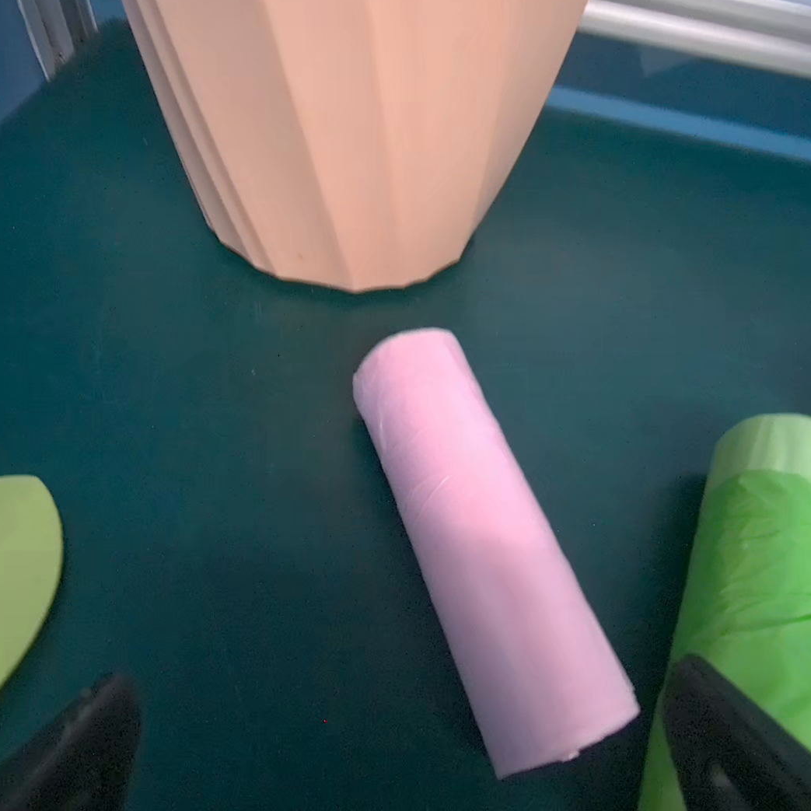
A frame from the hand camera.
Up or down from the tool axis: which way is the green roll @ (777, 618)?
down
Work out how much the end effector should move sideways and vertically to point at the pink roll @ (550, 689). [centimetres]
right by 4; down by 4
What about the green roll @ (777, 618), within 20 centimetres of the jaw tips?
yes
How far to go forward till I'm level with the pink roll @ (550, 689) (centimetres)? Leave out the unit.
2
